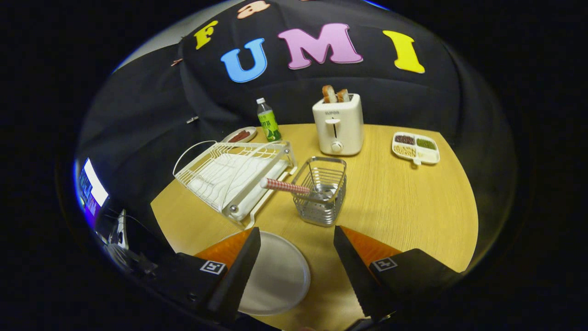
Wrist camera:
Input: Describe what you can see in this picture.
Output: Your gripper is over a light wooden table holding a rack, a wire basket, a toaster, a bottle and some dishes, with colourful letters on a black cloth behind it.
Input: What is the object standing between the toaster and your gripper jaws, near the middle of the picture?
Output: It is a metal wire basket.
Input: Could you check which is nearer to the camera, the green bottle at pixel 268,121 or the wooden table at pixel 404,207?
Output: wooden table
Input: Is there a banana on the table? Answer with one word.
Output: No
